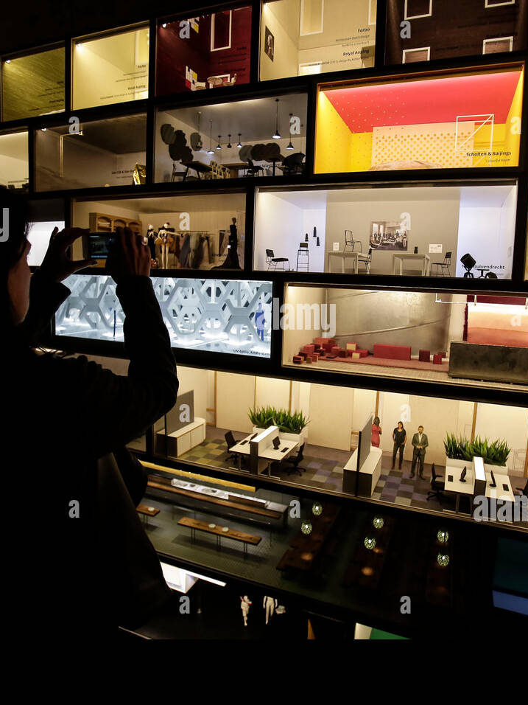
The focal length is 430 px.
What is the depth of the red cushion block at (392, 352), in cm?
259.6
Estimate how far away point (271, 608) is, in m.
2.97
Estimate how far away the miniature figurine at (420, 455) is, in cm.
256.8
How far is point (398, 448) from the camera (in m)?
2.65
